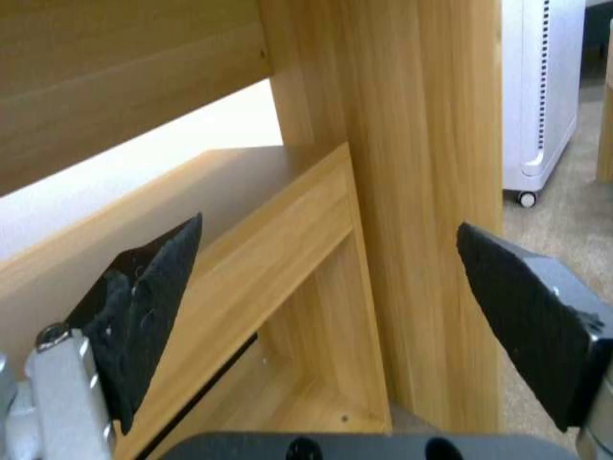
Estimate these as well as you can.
Question: Depth estimate for the point at 142,154, please. I need it in m. A rough figure will do. Format: JSON
Answer: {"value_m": 0.67}

Question: Depth estimate for the point at 287,363, please. I need it in m. A rough figure will do. Format: JSON
Answer: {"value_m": 0.72}

Question: Depth estimate for the point at 520,151, please. I need it in m. A rough figure will do. Format: JSON
Answer: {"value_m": 0.99}

Question: Depth estimate for the point at 431,374, please. I need it in m. A rough figure will do. Format: JSON
Answer: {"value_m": 0.57}

Question: Depth estimate for the point at 398,268, please. I need it in m. A rough figure will do. Format: JSON
Answer: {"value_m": 0.53}

Question: Depth estimate for the point at 532,315, please. I need it in m. A rough figure will do. Format: JSON
Answer: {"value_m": 0.08}

Question: How far away from the viewer does the point at 308,50 sit, in m? A rough figure will do. Format: JSON
Answer: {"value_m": 0.49}

